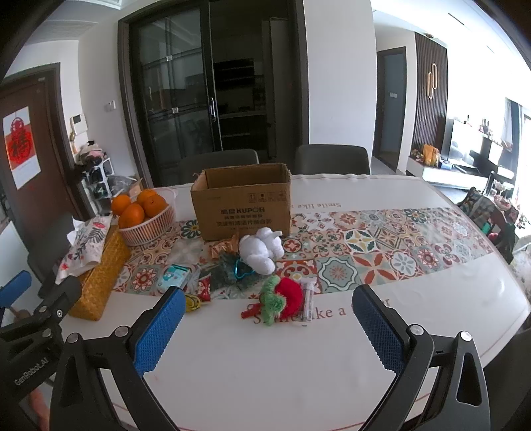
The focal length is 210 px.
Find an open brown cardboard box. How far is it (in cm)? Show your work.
Position in the image: (243, 202)
Edge pixels: (193, 205), (290, 198)
Size in pixels = sqrt((290 - 193)**2 + (205 - 198)**2) = 97 px
Real size ~ 22.8 cm
Depth = focal length * real size / size in pixels = 210 * 22.8 / 97 = 49.4 cm
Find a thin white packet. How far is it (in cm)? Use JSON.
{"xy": [306, 299], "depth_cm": 35.9}
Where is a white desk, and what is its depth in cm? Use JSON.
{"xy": [266, 374], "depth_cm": 26.5}
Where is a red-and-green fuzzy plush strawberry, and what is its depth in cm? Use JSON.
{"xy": [281, 298], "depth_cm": 31.6}
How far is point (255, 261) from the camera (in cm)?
38.0
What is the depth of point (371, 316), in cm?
8.3
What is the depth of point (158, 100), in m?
1.333
